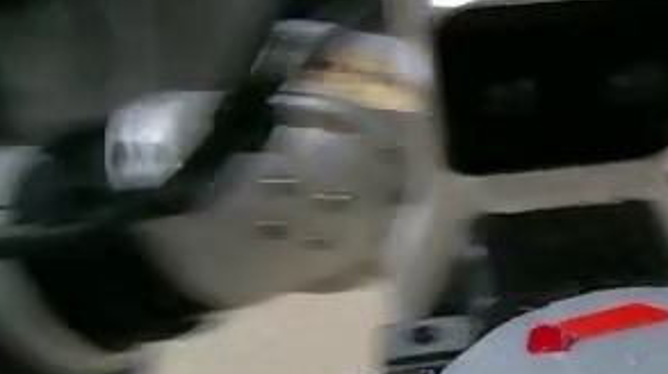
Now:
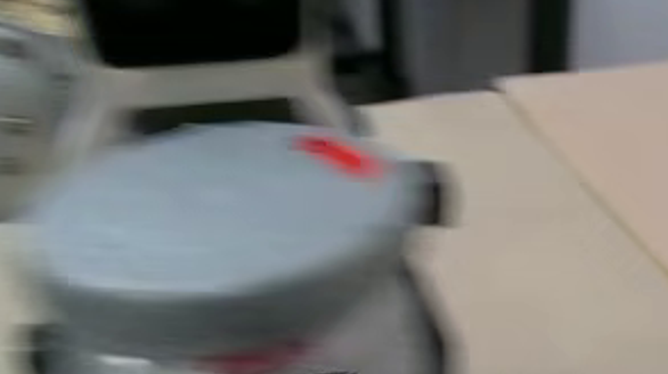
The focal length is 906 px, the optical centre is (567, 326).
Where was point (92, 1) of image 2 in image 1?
[451, 110]
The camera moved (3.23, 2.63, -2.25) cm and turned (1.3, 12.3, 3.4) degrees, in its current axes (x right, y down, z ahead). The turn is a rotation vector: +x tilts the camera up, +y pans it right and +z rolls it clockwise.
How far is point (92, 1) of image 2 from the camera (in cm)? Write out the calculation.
Match in image 1: (451, 110)
Lens distortion: small
Without the rotation = (451, 110) rotated by (-1.3, -12.3, -3.4) degrees = (233, 134)
Parallax in x = 233 - 92 = 141 px
Pixels from centre = 233 - 567 = -334 px
Depth = (focal length × move right - pixels from centre × move ahead) / parallax = (906 × 3.23 - (-334) × (-2.25)) / 141 = (2926.38 - 751.5) / 141 = 2174.88 / 141 = 15.4 cm
